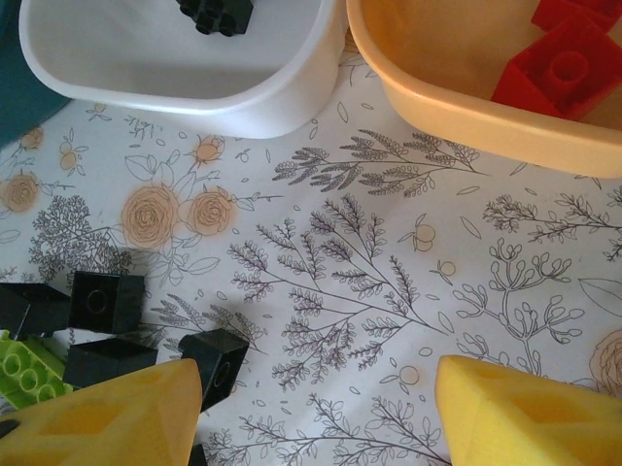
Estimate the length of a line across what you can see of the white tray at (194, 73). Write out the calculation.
Actual size: about 14.8 cm
Edge pixels: (30, 69), (337, 69)
Size in the image = 337 - 30 = 307 px
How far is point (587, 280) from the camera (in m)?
0.170
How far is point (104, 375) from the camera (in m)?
0.187
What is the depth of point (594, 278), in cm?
16.9
